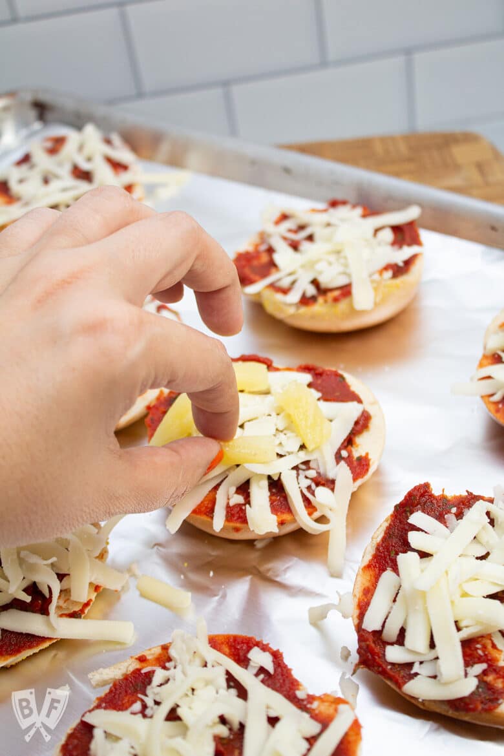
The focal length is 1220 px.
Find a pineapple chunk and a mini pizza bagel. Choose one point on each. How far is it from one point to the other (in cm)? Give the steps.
Pineapple chunk: at (304, 414), depth ≈ 35.8 cm
Mini pizza bagel: at (280, 453), depth ≈ 35.5 cm
Difference across the image ≈ 1.3 cm
Depth difference = 35.8 - 35.5 = 0.3 cm
Straight-line distance = √(difference across the image² + depth difference²) = √(1.3² + 0.3²) = 1.3 cm
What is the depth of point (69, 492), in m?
0.274
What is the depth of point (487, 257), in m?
0.455
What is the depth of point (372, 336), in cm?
43.5
